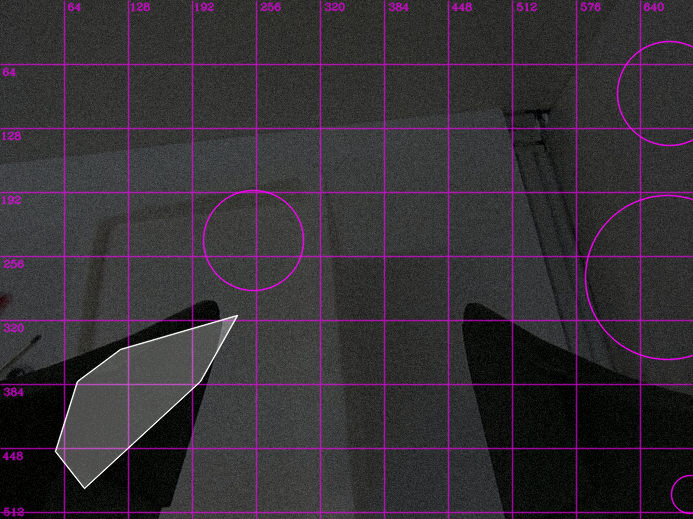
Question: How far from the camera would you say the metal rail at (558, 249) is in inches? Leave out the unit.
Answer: 23.5

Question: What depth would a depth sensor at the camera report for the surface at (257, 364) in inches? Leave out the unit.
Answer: 11.4

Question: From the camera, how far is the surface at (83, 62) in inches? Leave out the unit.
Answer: 19.1

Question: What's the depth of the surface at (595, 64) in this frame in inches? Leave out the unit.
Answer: 21.4

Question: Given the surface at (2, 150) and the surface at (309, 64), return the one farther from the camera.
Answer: surface at (2, 150)

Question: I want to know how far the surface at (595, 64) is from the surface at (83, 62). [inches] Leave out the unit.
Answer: 24.7

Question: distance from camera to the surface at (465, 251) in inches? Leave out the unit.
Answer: 22.7

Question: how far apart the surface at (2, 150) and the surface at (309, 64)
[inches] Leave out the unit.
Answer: 18.8

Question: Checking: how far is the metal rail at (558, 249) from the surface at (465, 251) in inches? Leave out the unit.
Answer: 5.5

